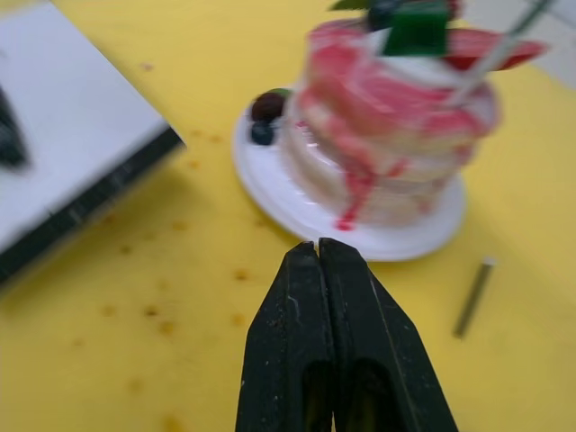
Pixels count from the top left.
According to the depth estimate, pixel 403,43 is 4.6 inches from the camera.
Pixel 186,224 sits 6.3 inches from the camera.
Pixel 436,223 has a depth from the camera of 6.7 inches.
